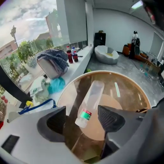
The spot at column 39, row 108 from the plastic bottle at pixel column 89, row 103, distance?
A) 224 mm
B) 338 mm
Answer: B
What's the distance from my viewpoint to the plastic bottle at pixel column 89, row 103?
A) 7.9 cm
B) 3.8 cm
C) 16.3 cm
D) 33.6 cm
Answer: C
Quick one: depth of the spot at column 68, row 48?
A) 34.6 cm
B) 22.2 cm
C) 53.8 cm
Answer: C
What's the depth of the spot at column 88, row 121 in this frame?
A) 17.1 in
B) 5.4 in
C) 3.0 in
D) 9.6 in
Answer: B
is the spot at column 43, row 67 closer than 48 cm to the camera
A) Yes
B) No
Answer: A
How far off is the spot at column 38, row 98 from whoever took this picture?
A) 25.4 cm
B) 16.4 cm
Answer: A
